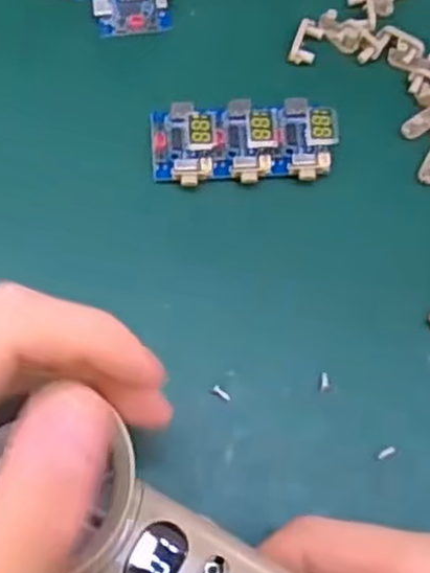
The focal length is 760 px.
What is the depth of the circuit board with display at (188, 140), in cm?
28.3
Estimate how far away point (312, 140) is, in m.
0.28
